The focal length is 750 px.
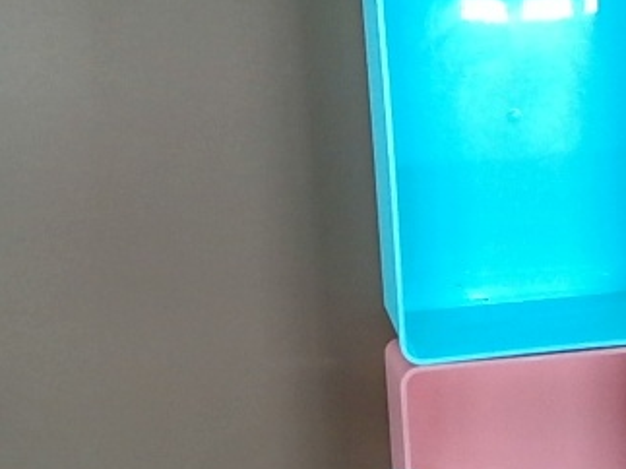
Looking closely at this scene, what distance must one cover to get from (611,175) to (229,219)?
0.306 meters

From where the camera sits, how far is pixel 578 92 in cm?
61.6

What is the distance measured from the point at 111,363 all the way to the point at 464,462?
305 mm

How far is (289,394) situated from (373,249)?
5.43 inches

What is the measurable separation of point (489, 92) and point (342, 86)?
0.382 ft

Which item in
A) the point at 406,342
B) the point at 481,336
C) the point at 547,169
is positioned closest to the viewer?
the point at 406,342

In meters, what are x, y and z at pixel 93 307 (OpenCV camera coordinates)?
(-0.178, 0.059, 0.595)

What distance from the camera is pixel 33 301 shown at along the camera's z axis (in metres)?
0.589

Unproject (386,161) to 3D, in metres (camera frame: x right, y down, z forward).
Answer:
(0.050, -0.051, 0.531)

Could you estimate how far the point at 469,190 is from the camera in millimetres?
618

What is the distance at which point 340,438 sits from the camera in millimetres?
634

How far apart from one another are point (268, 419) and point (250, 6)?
13.13 inches

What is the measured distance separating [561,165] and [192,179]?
0.962 feet

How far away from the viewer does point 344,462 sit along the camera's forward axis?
2.091 feet

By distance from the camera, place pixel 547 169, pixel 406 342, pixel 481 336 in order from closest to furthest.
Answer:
pixel 406 342 → pixel 481 336 → pixel 547 169

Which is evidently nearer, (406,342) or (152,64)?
(406,342)

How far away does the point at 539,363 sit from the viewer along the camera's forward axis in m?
0.643

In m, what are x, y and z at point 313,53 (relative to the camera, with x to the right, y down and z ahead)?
(-0.001, -0.141, 0.587)

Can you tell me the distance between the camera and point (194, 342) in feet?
1.996

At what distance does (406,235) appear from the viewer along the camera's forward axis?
618 mm

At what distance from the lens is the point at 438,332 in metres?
0.576

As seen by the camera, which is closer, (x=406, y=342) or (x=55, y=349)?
(x=406, y=342)
